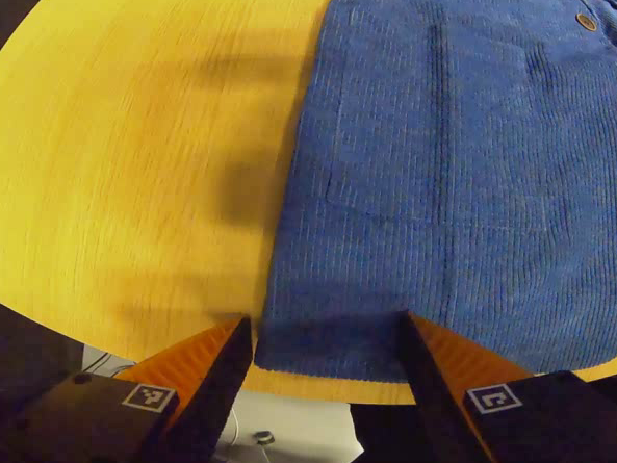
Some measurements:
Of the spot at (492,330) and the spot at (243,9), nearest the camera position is the spot at (492,330).
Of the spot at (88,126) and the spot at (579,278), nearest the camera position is the spot at (579,278).
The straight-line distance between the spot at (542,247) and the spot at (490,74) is 108mm.
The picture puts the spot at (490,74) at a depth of 143mm.
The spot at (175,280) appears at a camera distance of 150mm.
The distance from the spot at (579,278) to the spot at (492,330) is 59mm.
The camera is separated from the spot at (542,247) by 130mm.
